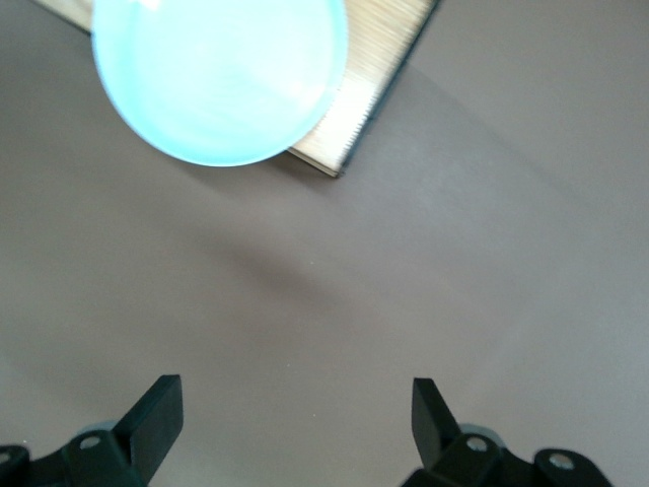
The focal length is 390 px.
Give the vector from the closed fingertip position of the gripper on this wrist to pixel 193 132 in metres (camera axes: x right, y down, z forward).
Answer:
(-0.095, -0.149, 0.146)

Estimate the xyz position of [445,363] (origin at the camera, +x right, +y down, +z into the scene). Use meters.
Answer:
(0.153, 0.153, 0.504)

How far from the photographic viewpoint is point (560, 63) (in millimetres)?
448

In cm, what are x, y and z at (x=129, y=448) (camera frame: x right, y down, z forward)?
(-5.7, 5.9, 11.2)

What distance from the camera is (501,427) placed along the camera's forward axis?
20.27 inches

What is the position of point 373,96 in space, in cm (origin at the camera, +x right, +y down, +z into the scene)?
(3.7, -11.6, 30.7)

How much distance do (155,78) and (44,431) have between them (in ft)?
1.71

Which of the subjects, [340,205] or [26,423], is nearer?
[340,205]

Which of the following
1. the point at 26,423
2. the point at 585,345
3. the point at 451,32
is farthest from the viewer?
the point at 26,423

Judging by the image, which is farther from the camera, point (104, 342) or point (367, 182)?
point (104, 342)

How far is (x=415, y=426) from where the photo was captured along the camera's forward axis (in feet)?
0.47

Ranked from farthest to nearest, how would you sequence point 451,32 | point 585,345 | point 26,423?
point 26,423 → point 585,345 → point 451,32

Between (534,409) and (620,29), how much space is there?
1.534ft

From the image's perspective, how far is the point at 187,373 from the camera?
0.52 metres

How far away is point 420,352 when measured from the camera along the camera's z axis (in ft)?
1.65

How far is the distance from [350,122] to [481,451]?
25.8 centimetres

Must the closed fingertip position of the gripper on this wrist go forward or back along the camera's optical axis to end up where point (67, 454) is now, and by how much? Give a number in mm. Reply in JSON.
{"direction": "back", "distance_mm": 63}

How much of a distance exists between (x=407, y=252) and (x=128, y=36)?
14.00 inches

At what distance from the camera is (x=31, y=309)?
1.673 ft

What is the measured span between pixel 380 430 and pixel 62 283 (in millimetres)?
459

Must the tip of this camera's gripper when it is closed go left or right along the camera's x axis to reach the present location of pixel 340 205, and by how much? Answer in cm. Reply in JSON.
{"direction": "right", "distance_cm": 2.7}

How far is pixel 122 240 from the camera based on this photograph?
49.3 cm

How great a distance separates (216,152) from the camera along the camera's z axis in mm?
307

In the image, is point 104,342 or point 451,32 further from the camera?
point 104,342

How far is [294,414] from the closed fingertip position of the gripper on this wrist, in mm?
396

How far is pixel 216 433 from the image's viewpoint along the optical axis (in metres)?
0.53

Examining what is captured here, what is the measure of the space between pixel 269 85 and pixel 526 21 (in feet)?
1.09
